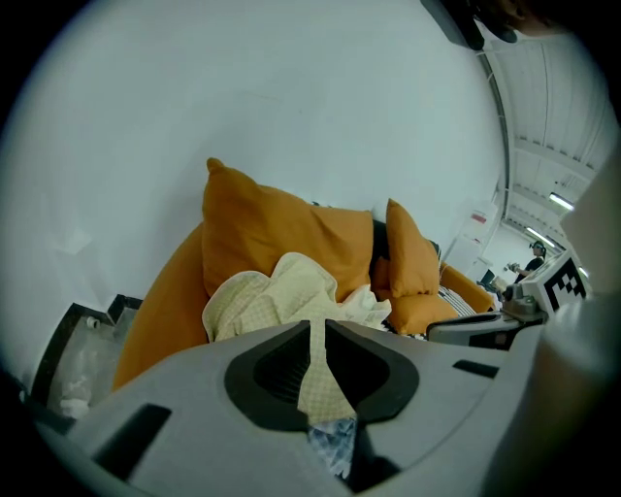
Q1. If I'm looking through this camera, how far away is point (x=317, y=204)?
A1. 536 mm

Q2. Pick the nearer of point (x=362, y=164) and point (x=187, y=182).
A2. point (x=187, y=182)

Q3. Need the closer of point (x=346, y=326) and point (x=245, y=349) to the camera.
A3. point (x=245, y=349)

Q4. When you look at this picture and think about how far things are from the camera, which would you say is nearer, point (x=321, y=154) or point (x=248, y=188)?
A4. point (x=248, y=188)

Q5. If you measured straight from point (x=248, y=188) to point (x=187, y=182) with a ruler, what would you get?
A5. 327 mm

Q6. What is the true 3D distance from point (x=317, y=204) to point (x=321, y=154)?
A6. 178 mm

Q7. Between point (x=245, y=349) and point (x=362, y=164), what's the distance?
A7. 649 mm

